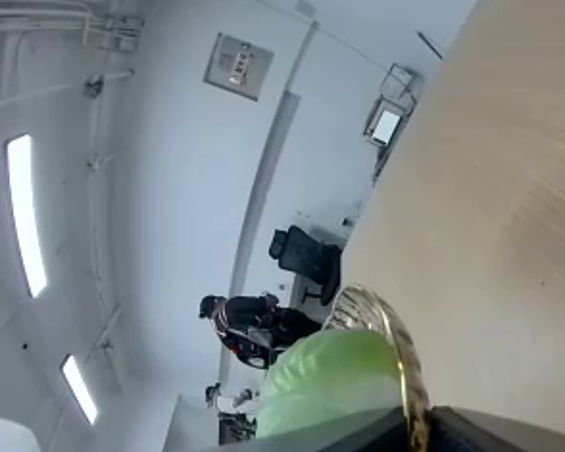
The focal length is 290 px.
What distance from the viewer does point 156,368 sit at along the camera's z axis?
16.490ft

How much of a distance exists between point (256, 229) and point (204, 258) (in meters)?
0.751

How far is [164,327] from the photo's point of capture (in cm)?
446.6

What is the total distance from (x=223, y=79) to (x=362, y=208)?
1.874m

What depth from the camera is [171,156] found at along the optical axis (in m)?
3.233

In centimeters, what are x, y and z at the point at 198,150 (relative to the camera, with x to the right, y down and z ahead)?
(-85.5, -74.3, 315.6)

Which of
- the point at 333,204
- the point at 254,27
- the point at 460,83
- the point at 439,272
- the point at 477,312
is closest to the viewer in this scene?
the point at 477,312

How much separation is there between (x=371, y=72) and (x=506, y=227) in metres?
2.705

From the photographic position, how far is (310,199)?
3.236 meters

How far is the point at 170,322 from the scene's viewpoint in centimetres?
437.8

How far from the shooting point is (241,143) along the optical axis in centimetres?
303.9

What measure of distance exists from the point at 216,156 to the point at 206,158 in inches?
4.23

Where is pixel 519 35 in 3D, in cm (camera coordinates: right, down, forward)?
(35.0, -35.1, 34.4)

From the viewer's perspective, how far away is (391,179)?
778 millimetres

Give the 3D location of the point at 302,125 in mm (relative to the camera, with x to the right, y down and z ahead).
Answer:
(155, -962, 2889)

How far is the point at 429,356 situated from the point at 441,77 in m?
0.726

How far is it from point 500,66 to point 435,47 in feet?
4.638

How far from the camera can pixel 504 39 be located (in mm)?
391

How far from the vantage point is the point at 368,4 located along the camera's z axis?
56.13 inches

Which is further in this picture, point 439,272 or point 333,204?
point 333,204

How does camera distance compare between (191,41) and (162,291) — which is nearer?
(191,41)

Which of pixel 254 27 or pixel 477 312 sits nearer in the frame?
pixel 477 312

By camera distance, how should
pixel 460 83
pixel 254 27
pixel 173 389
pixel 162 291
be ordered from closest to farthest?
pixel 460 83
pixel 254 27
pixel 162 291
pixel 173 389
